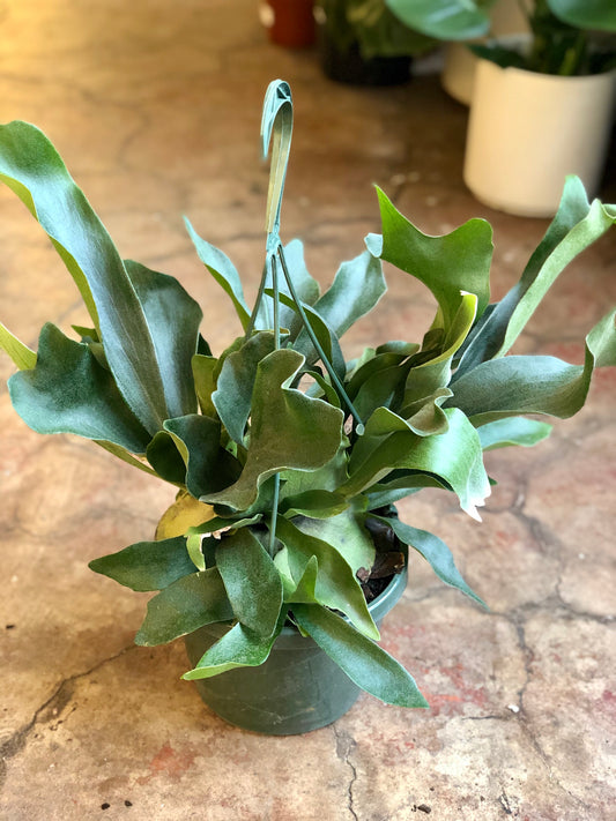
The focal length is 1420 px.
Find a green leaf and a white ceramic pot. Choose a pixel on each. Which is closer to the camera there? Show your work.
Green leaf: pixel (282, 431), depth ≈ 113.2 cm
White ceramic pot: pixel (535, 136), depth ≈ 224.1 cm
Comparison: 113.2 < 224.1
Closer to the camera: green leaf
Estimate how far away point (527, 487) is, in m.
1.729
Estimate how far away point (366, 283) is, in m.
1.338
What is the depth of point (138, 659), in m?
1.477
